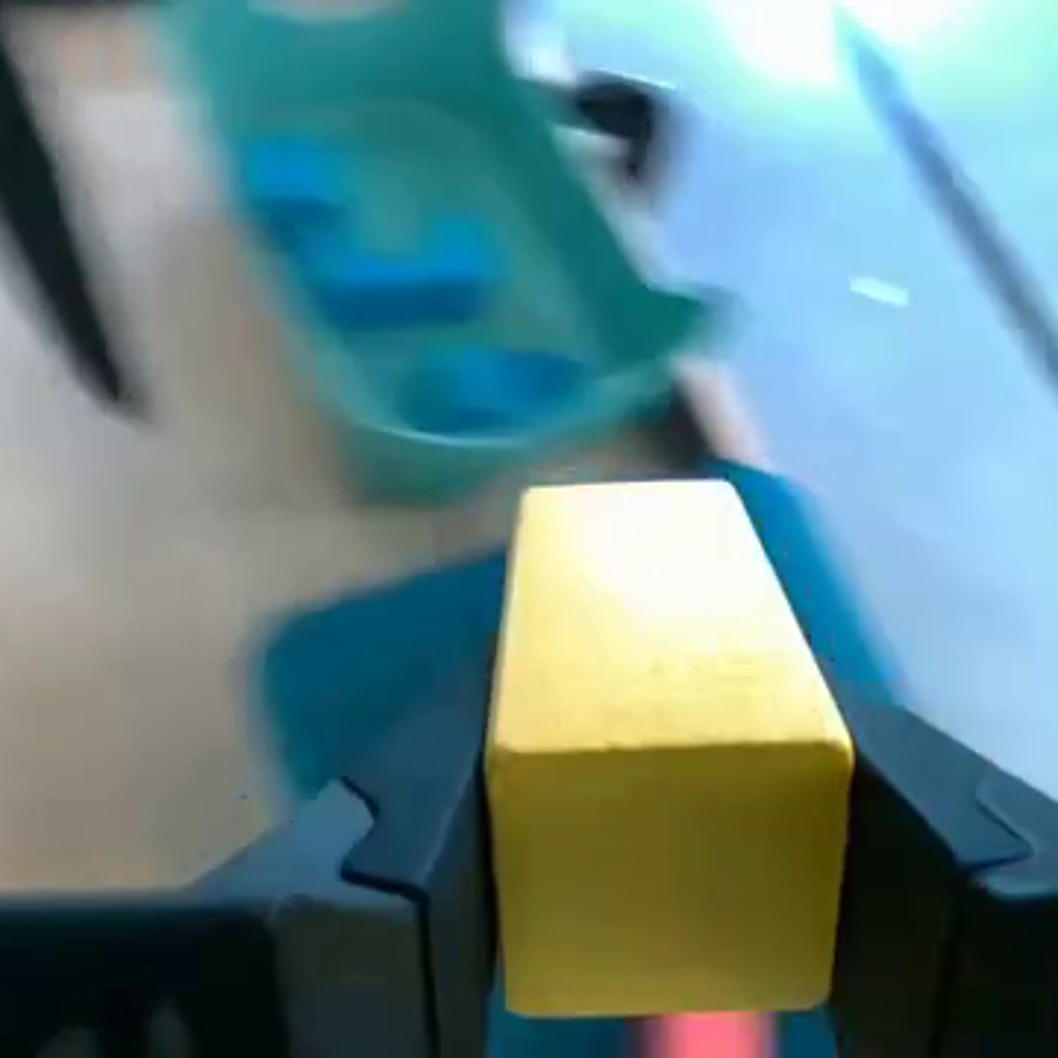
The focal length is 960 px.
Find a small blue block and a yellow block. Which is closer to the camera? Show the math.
Small blue block: pixel (289, 166), depth ≈ 36.7 cm
Yellow block: pixel (668, 759), depth ≈ 7.7 cm
Depths: 7.7 < 36.7
Closer: yellow block
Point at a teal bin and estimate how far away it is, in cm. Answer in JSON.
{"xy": [383, 83], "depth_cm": 40.2}
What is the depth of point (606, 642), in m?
0.093
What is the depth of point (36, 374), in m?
0.340
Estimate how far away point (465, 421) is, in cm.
36.0
